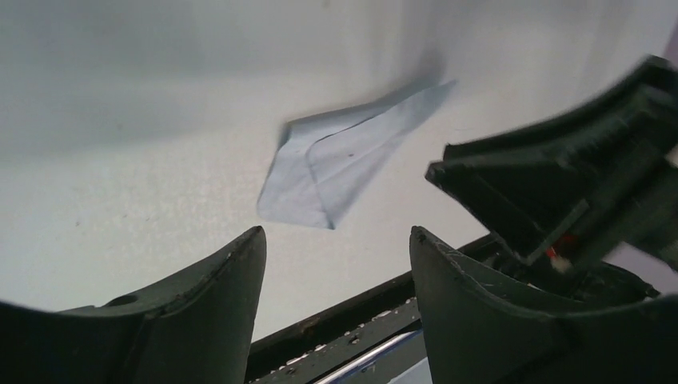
Query: Distance of the surface at [612, 66] from camera < 30 inches?
Result: yes
Query: Next, the distance between the surface at [263, 94] and the surface at [612, 66]. Give it in inches.
Result: Straight line: 19.1 inches.
Query: For the surface at [520, 306] and the surface at [386, 282], which is farther from the camera?
Result: The surface at [386, 282] is further away.
Query: How far is the surface at [405, 340] from where the picture was taken in inches?
Result: Maybe 15.8 inches.
